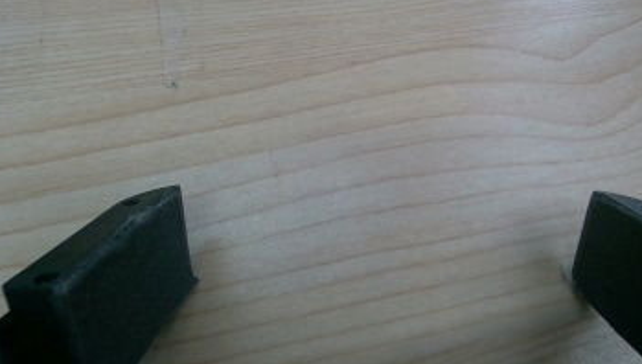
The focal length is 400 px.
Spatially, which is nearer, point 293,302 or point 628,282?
point 628,282

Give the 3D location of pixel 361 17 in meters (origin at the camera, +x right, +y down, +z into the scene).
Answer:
(0.014, -0.056, 0.135)

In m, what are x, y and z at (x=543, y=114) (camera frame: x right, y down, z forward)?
(0.067, -0.020, 0.116)

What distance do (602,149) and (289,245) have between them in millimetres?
93

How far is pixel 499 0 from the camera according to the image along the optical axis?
0.448 feet

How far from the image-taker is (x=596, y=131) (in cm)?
11.3

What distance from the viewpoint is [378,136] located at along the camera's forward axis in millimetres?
114

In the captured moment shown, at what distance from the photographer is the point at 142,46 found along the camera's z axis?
0.132 meters

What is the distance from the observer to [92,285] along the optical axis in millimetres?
60

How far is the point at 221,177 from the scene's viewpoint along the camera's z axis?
0.364 feet

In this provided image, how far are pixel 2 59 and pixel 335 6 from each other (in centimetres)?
10.8

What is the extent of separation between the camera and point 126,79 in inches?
4.99

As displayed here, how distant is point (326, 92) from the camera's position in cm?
12.2

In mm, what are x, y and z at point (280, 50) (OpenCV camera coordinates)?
(-13, -42, 130)

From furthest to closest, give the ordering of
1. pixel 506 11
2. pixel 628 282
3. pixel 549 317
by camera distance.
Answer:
pixel 506 11
pixel 549 317
pixel 628 282

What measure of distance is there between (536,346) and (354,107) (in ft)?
0.258

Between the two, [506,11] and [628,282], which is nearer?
[628,282]

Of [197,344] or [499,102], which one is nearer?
[197,344]

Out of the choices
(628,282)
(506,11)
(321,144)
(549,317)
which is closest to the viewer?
(628,282)

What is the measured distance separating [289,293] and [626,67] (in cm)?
12.6

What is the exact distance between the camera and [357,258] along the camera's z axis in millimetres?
100

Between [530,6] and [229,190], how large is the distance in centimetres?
11.9

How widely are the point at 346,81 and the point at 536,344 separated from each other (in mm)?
88
